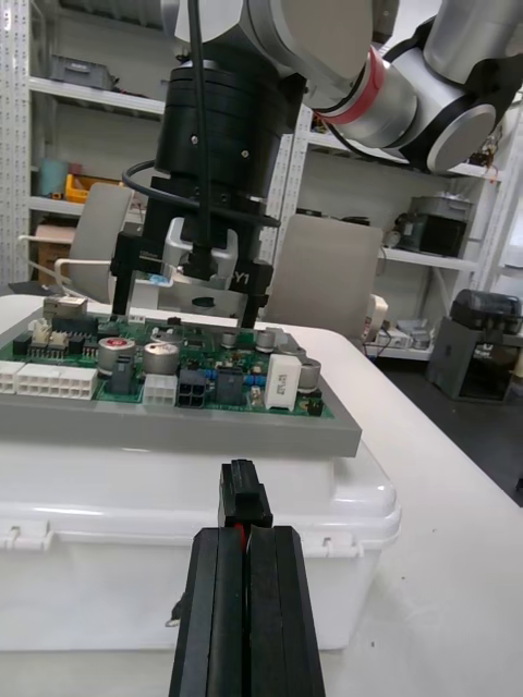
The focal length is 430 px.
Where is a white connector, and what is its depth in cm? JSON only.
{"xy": [155, 390], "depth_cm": 19.2}
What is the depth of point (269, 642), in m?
0.077
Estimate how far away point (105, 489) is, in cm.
19.6
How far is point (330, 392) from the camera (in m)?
0.250
